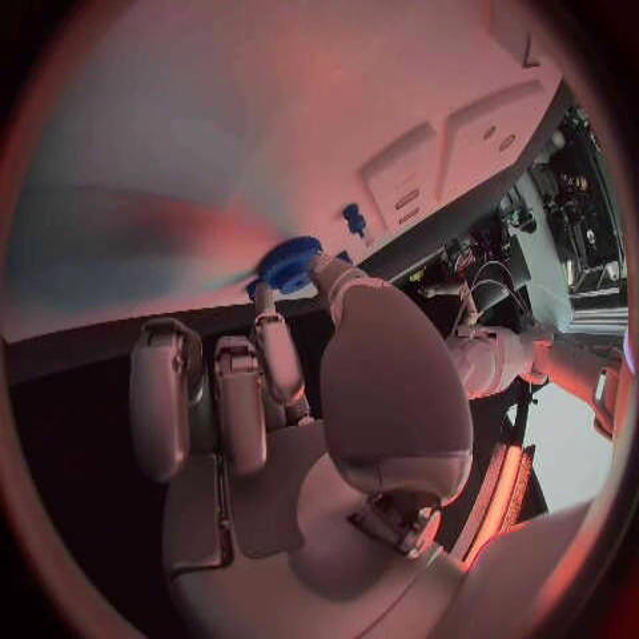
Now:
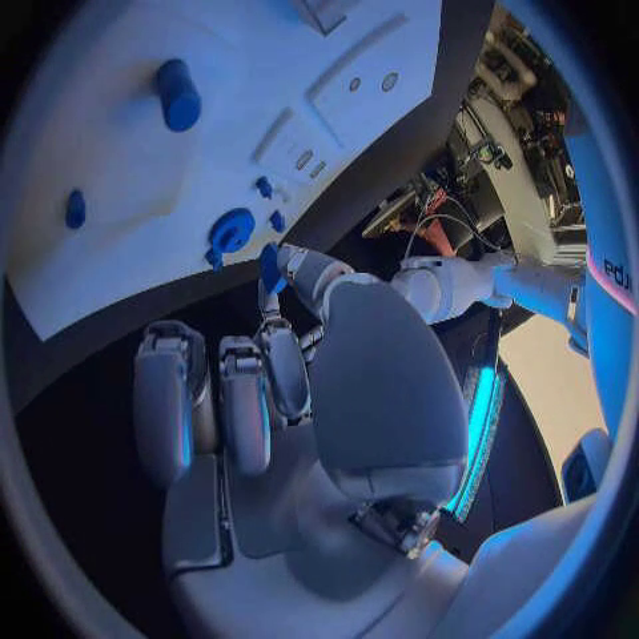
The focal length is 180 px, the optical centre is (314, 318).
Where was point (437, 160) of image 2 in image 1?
[485, 222]
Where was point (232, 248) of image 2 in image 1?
[288, 288]
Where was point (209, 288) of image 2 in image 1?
[237, 322]
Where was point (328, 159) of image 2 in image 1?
[422, 206]
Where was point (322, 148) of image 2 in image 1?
[427, 192]
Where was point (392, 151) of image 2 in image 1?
[462, 209]
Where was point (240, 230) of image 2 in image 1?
[303, 270]
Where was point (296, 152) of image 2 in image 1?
[406, 187]
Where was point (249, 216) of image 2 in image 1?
[319, 252]
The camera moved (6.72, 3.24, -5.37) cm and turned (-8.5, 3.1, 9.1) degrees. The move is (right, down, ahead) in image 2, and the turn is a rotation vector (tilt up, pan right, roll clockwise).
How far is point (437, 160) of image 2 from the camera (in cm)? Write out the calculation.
In image 1: (485, 222)
Lens distortion: too large to triangulate
Estimated depth: about 41.8 cm
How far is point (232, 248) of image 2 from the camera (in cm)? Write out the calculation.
In image 1: (288, 288)
Lens distortion: too large to triangulate
Estimated depth: about 20.9 cm
